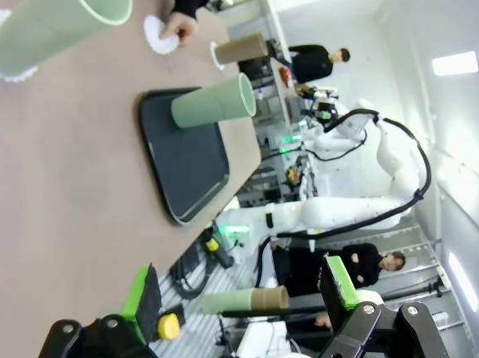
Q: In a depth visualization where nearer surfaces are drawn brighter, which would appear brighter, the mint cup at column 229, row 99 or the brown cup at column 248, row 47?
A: The mint cup
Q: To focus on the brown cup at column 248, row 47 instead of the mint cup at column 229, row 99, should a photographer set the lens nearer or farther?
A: Farther
